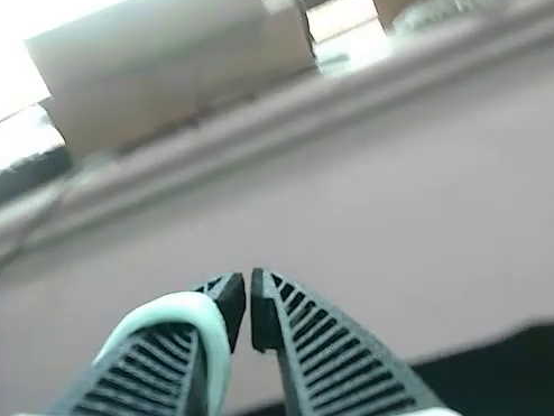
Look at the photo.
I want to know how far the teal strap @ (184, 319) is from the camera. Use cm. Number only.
10.8
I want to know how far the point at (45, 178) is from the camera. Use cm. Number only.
35.2
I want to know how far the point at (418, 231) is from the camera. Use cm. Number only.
38.5
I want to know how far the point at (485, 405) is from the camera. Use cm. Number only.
36.9
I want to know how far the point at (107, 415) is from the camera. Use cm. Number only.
8.6
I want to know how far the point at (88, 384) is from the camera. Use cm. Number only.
9.0
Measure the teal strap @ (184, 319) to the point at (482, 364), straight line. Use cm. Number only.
35.7
